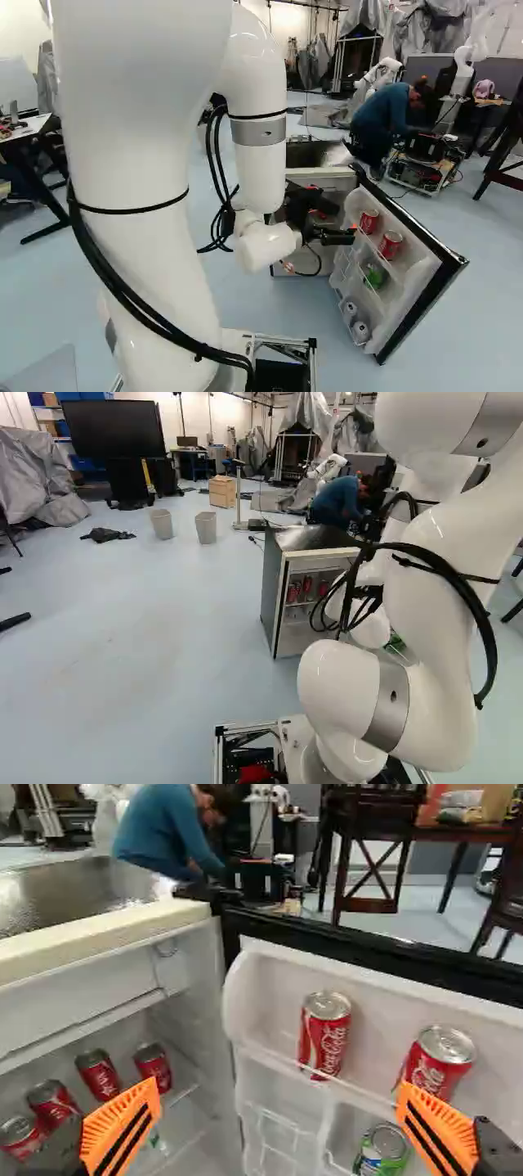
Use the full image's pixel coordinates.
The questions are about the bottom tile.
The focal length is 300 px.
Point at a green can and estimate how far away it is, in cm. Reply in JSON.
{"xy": [381, 1158], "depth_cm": 38.5}
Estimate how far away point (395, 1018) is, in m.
0.321
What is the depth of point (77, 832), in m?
4.465
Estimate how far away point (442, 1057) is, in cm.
27.1
